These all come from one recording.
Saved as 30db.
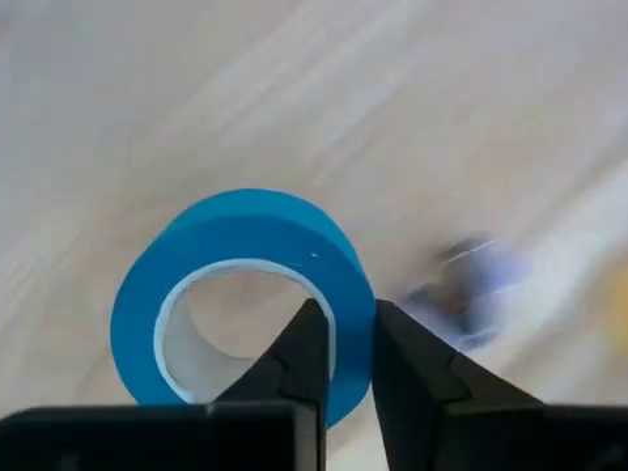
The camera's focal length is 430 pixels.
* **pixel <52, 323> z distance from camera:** 14 cm
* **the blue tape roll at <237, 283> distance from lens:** 16 cm
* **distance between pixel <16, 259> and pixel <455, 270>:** 17 cm
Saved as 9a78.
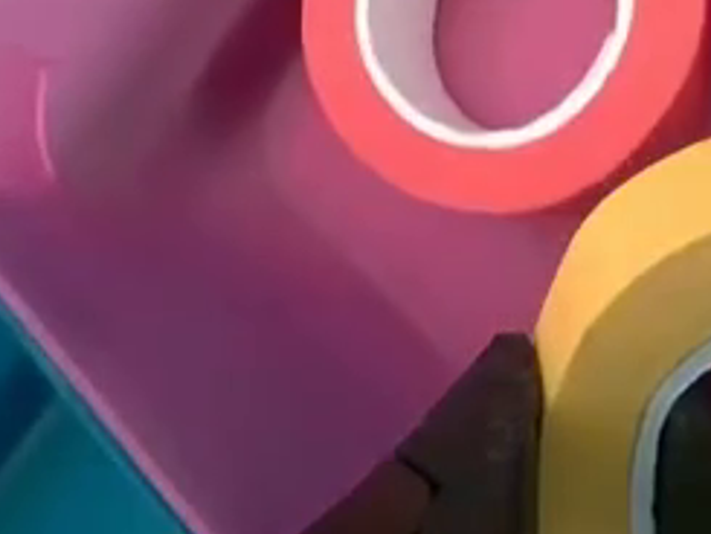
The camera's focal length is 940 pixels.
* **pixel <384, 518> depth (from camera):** 7 cm
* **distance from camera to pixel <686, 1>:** 12 cm
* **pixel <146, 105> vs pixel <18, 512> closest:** pixel <146, 105>
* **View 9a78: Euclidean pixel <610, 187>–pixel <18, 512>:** 15 cm
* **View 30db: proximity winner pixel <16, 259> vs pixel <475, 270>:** pixel <16, 259>
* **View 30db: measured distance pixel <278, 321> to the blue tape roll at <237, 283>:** 2 cm
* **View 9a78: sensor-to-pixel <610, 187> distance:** 13 cm
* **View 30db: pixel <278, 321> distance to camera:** 17 cm
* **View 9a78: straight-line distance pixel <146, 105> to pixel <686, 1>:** 9 cm
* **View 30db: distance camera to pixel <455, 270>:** 19 cm
